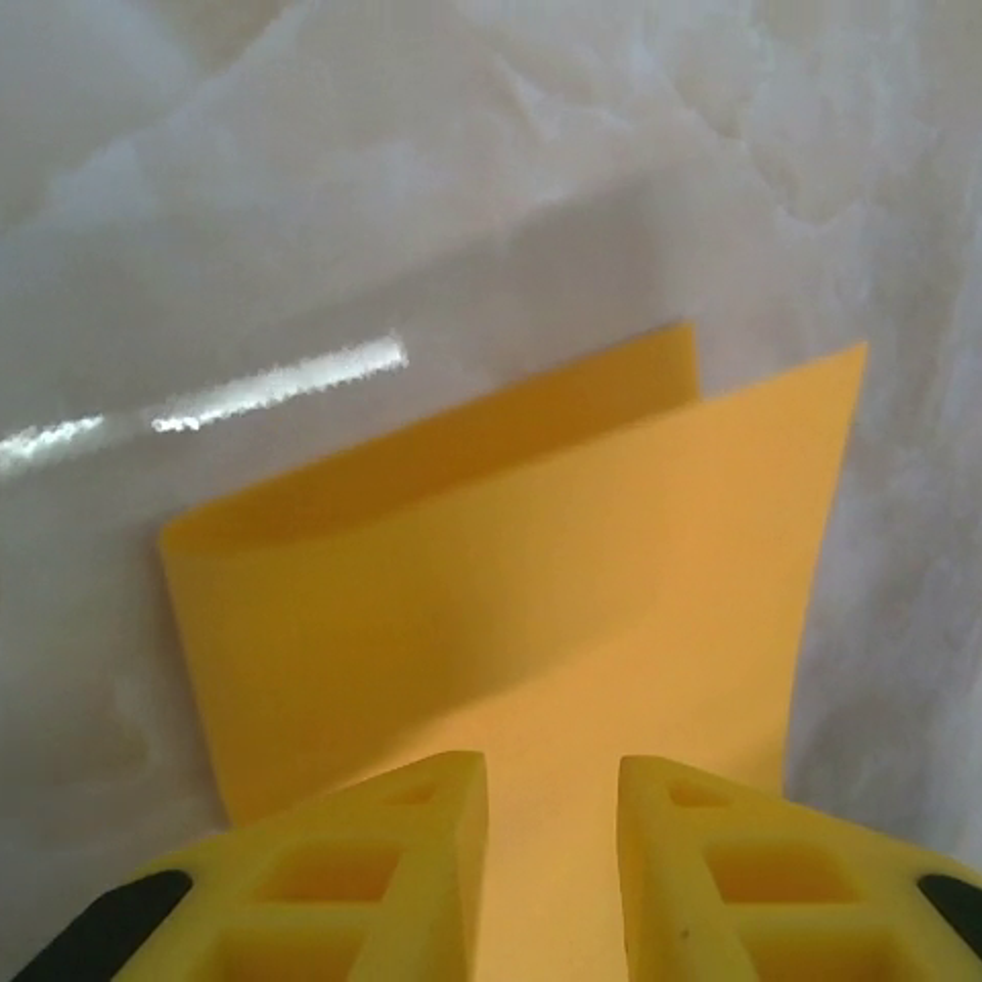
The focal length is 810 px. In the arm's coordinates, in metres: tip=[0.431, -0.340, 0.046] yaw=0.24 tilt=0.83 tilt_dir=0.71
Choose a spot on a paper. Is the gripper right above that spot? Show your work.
Paper: pixel (520, 553)
Spot straight below the gripper: (434, 733)
Gap right in the picture ≈ 0.015 m
Gap up in the picture ≈ 0.024 m
Picture right, in the arm's axes = (cos(yaw), sin(yaw)) = (cos(0.24), sin(0.24)) = (0.971, 0.238)
Picture up, in the arm's axes = (-sin(yaw), cos(yaw)) = (-0.238, 0.971)
Move = gap right × picture right + gap up × picture up = 0.015 × (0.971, 0.238) + 0.024 × (-0.238, 0.971) = (0.009, 0.027) m
Target = tip + move = (0.431, -0.340) + (0.009, 0.027) = (0.440, -0.313) m
Distance to move = √(0.009² + 0.027²) = 0.028 m
Lined up (within 0.02 m)? 0.028 ≥ 0.02, so no
